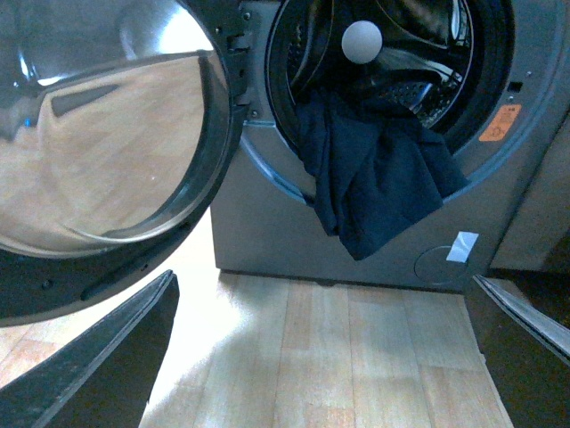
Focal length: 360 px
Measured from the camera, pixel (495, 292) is 8.8cm away.
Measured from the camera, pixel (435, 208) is 59.4cm away.
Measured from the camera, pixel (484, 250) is 71.3cm away.
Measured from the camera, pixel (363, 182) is 61.3cm away.
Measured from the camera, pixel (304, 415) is 64.9cm away.
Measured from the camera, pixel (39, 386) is 6.1cm away.
